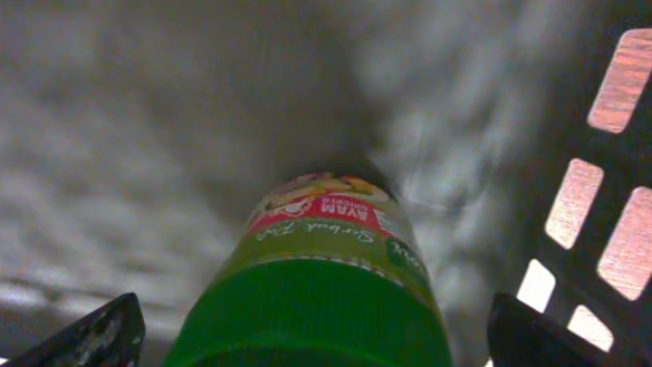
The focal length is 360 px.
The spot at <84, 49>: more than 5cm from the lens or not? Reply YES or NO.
YES
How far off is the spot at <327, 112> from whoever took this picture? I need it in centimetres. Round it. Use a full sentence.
In this image, the depth of the spot at <327, 112> is roughly 13cm.
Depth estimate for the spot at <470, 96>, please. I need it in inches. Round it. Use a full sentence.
Seen from the camera, the spot at <470, 96> lies at a depth of 5in.
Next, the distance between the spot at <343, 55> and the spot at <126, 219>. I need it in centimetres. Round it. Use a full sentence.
Measured point to point, the spot at <343, 55> and the spot at <126, 219> are 11cm apart.
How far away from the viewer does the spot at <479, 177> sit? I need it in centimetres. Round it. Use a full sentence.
In this image, the depth of the spot at <479, 177> is roughly 13cm.
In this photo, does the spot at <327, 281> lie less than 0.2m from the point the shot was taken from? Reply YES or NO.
YES
